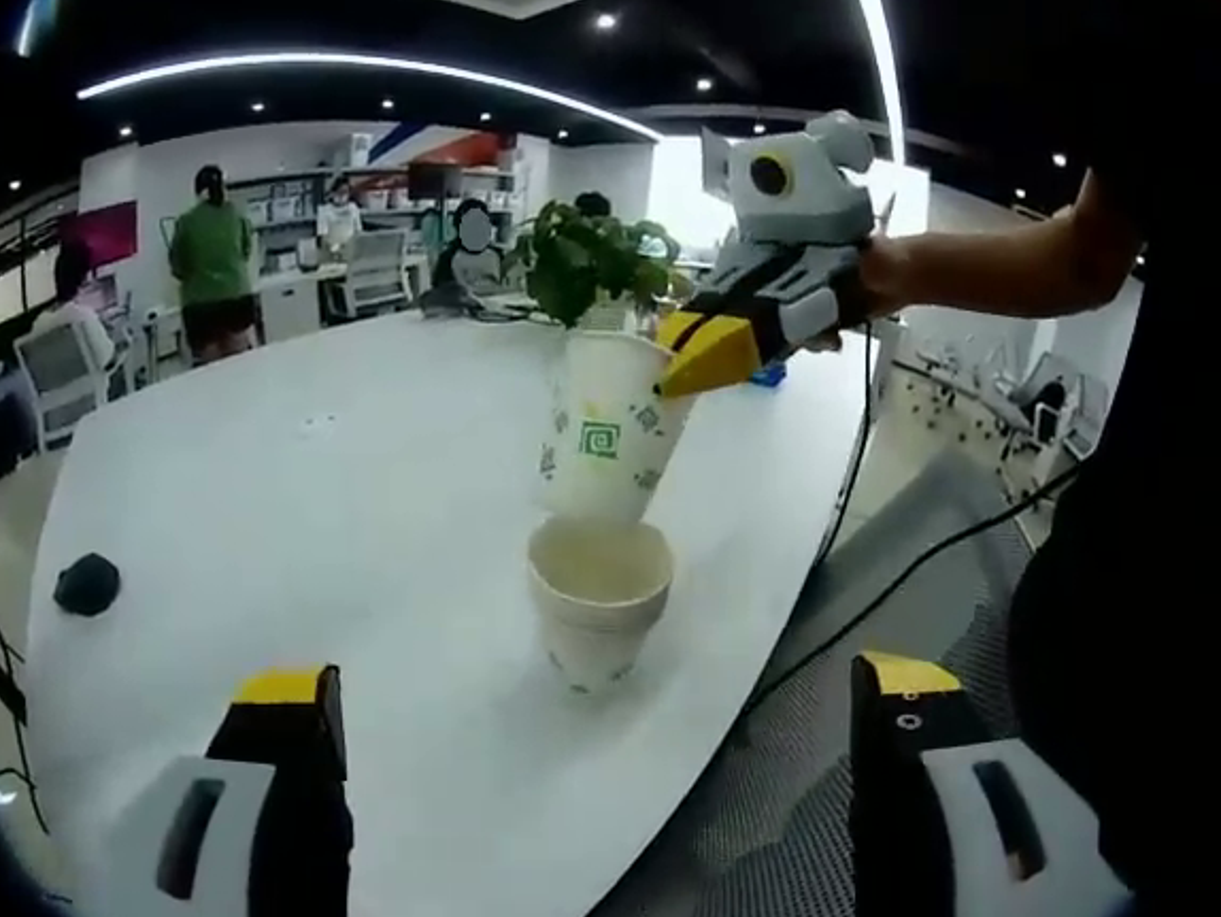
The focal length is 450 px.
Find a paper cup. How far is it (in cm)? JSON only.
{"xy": [613, 435], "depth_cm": 19.6}
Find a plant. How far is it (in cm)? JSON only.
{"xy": [575, 256], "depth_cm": 77.9}
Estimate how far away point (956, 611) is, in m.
0.184
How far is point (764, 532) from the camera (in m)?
0.418
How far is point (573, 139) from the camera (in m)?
5.801
